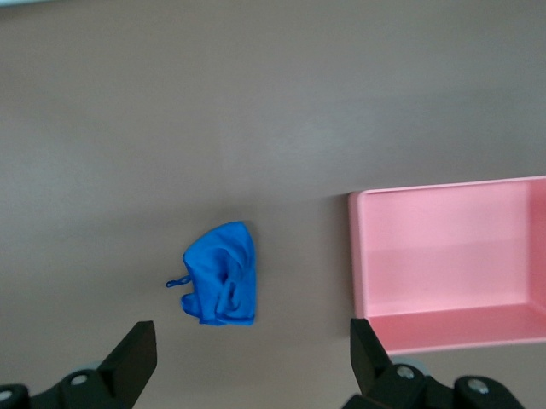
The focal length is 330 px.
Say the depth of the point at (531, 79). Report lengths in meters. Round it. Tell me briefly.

I'd estimate 0.53 m.

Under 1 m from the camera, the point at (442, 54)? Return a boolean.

True

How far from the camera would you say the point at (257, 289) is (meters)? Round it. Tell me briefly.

About 0.58 m from the camera.

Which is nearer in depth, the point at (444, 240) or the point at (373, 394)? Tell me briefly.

That's the point at (373, 394).

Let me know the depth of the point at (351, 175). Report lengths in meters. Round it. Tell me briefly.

That's 0.55 m.

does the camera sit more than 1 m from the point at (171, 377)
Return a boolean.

False

